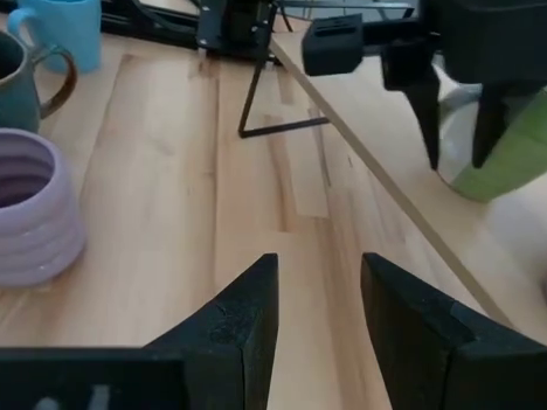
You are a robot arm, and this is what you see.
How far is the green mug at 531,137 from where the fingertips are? about 20.9 cm
